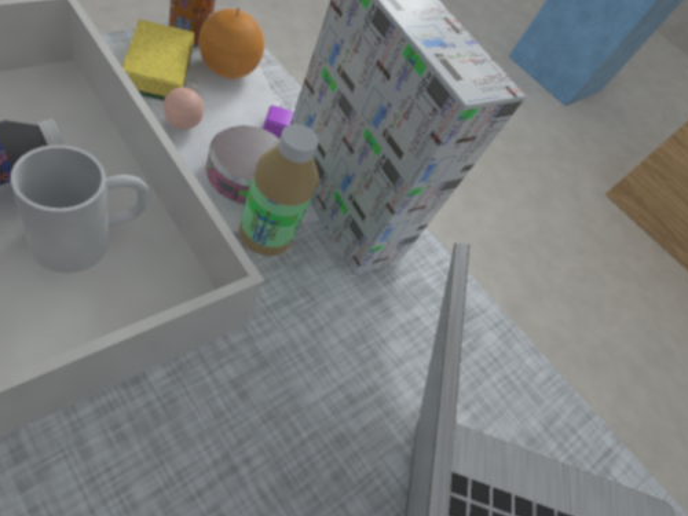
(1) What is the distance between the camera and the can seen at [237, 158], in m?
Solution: 0.512
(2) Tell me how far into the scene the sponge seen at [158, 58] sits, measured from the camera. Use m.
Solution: 0.569
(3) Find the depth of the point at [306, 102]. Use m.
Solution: 0.520
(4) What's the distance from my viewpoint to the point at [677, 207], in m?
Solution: 1.821
